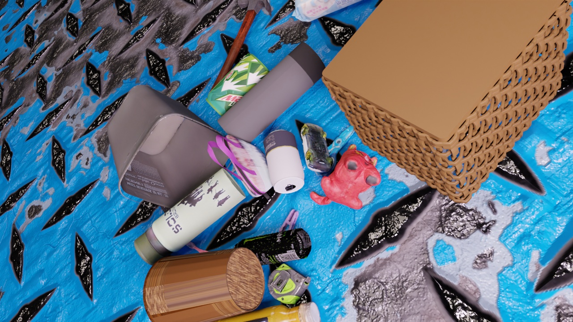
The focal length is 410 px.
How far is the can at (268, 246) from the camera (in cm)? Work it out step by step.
Edges: (235, 247), (307, 233)
Actual size across the line of sight ≈ 13.0 cm
Size in pixels = √((307 - 235)² + (247 - 233)²) = 73 px
Distance from the camera = focal length · actual size / size in pixels = 410 · 13.0 / 73 = 73.0 cm
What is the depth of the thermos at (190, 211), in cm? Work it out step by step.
Edges: (140, 256), (235, 181)
Actual size across the line of sight ≈ 24.2 cm
Size in pixels = √((235 - 140)² + (256 - 181)²) = 121 px
Distance from the camera = focal length · actual size / size in pixels = 410 · 24.2 / 121 = 82.0 cm
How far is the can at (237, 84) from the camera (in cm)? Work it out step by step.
Edges: (211, 107), (260, 60)
Actual size across the line of sight ≈ 15.0 cm
Size in pixels = √((260 - 211)² + (107 - 60)²) = 68 px
Distance from the camera = focal length · actual size / size in pixels = 410 · 15.0 / 68 = 90.4 cm
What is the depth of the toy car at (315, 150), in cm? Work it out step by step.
Edges: (312, 123), (321, 172)
Actual size across the line of sight ≈ 9.4 cm
Size in pixels = √((321 - 312)² + (172 - 123)²) = 50 px
Distance from the camera = focal length · actual size / size in pixels = 410 · 9.4 / 50 = 77.1 cm
